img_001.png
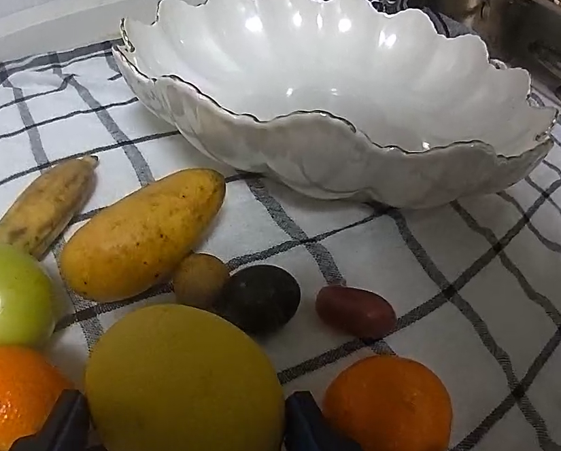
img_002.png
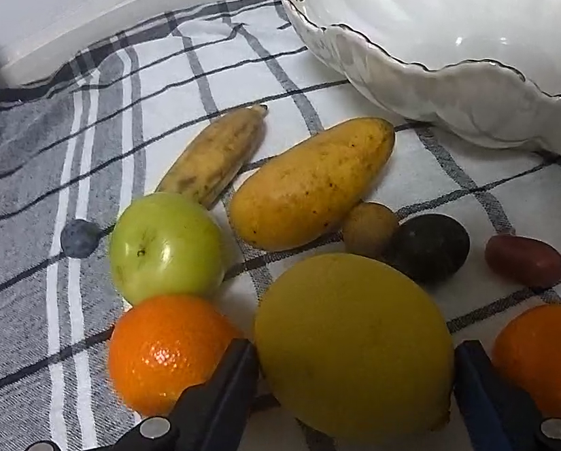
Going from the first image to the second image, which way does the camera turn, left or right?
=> left
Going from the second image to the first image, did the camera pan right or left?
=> right
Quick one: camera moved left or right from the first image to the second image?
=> left
